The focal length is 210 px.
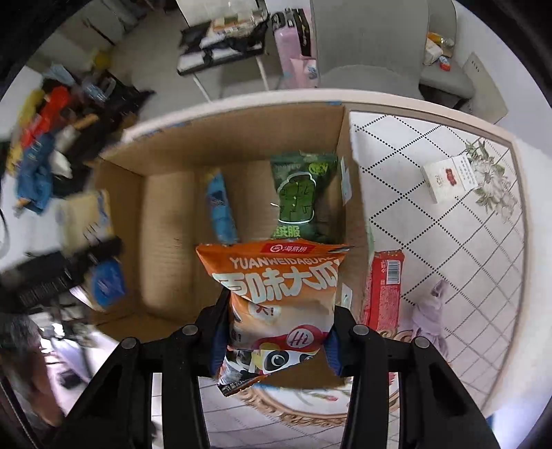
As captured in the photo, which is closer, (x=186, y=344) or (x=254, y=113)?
(x=186, y=344)

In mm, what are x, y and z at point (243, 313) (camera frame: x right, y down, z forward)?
(-13, 35, 88)

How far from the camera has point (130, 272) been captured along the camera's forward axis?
295mm

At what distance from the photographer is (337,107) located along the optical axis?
167 mm

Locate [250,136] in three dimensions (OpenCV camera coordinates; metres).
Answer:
(-0.026, -0.111, 0.226)

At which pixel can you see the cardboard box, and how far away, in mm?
(166, 238), 306 mm

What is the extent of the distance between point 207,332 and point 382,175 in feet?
0.920

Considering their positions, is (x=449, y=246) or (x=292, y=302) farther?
(x=449, y=246)

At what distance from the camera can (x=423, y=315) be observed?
0.205m

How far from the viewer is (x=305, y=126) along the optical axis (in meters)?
0.203

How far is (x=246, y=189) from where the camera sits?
285 millimetres

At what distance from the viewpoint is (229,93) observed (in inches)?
44.51

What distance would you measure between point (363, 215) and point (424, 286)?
189mm

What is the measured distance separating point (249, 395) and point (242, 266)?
311 millimetres

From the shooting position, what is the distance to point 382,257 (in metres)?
0.239

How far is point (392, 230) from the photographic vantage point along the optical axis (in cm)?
25.2

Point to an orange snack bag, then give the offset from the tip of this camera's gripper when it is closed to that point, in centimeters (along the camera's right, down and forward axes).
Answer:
(279,301), offset (0.1, -0.9, -4.3)

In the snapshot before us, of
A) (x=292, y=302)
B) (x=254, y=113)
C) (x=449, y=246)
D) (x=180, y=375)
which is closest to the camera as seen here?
(x=180, y=375)

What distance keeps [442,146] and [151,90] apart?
203.2cm
